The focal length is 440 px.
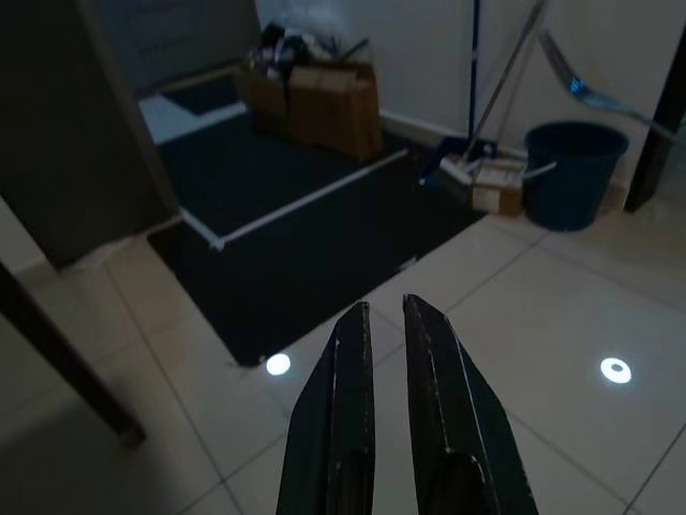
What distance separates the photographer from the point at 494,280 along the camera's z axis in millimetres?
1200

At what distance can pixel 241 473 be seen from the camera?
2.870ft

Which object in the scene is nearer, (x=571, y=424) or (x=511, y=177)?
(x=571, y=424)

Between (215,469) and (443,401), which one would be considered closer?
(443,401)

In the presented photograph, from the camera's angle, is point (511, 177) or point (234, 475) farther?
point (511, 177)

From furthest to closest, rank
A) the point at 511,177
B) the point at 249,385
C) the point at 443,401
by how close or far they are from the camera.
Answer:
the point at 511,177
the point at 249,385
the point at 443,401

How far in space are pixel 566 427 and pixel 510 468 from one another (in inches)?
37.59

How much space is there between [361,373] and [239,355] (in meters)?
1.080

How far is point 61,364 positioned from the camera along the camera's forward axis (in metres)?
0.790

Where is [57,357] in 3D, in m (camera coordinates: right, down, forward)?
(-0.519, 0.183, 0.782)

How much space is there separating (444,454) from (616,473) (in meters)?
0.949

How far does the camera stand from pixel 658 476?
791 millimetres

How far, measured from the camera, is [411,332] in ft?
0.309

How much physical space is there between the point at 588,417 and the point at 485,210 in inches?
29.28

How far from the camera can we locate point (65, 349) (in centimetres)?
79.4

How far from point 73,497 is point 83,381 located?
25.7cm

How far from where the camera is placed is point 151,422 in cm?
98.4

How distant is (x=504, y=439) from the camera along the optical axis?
0.227ft

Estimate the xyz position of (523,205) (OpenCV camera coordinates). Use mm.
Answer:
(566, -160, 1414)

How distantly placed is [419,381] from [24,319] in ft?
2.785

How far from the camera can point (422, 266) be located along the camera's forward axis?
1.281 m

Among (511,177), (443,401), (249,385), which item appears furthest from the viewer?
(511,177)

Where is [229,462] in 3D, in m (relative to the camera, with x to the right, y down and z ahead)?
(-0.241, 0.424, 0.894)
